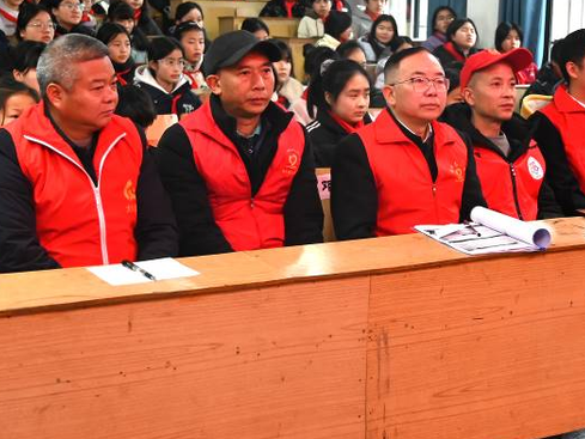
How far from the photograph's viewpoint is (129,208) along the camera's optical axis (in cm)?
271

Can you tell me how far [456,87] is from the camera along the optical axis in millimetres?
4908

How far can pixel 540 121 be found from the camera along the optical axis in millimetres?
3429

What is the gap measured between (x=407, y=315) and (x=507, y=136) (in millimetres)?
1161

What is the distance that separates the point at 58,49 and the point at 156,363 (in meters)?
0.90

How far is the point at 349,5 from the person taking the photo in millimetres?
11370

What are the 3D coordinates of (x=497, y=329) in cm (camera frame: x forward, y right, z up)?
(247, 46, -25)

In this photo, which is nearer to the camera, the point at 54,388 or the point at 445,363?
the point at 54,388

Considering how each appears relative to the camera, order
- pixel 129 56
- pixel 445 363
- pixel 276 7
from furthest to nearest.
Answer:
pixel 276 7 > pixel 129 56 > pixel 445 363

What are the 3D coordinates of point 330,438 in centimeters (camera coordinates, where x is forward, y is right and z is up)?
(233, 8, -46)

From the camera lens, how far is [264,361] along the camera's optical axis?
87.6 inches

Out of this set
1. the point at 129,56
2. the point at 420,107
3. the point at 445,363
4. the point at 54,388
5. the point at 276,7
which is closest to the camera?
the point at 54,388

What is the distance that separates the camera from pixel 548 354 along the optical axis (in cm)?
255

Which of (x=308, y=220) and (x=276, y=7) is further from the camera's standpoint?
(x=276, y=7)

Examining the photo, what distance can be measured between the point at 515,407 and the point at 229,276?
0.78 metres

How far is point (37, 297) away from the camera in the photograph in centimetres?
204

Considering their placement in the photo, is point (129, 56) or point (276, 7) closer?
point (129, 56)

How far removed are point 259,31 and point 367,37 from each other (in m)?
2.33

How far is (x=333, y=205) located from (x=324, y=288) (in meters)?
0.72

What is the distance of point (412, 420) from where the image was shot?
7.90ft

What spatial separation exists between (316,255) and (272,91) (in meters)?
0.60

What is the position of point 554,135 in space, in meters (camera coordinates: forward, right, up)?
(3.41, 0.82, 0.26)

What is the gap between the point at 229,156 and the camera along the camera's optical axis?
288 centimetres
